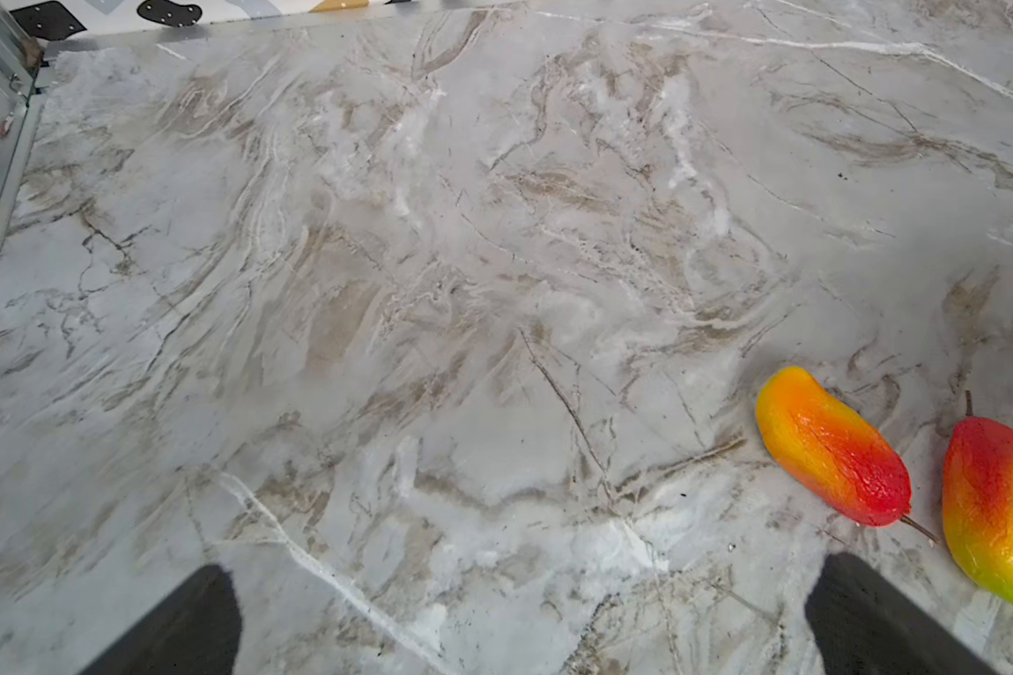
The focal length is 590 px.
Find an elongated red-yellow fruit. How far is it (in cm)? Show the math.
Position in the image: (825, 443)
Endpoints: (805, 485), (861, 417)
Apparent size = √((861 - 805)² + (485 - 417)²) = 88 px
True size ≈ 4.2 cm
Depth = focal length · true size / apparent size = 590 · 4.2 / 88 = 28.2 cm
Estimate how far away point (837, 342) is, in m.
0.36
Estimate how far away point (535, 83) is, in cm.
46.2
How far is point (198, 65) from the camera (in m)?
0.47
